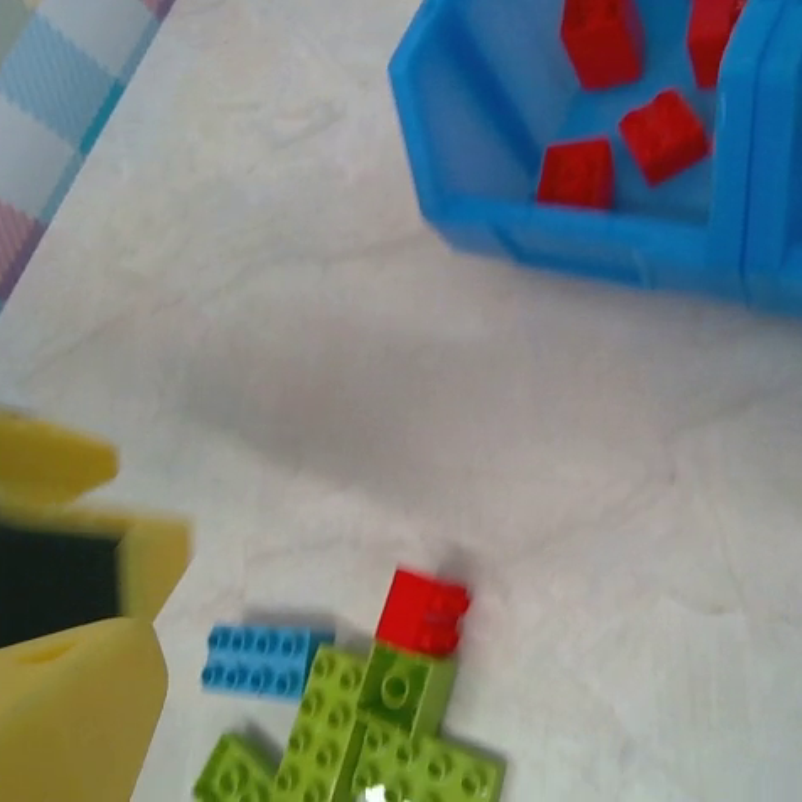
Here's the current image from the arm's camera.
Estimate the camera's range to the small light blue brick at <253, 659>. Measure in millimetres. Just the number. 315
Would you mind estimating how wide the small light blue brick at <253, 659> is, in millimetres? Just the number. 30
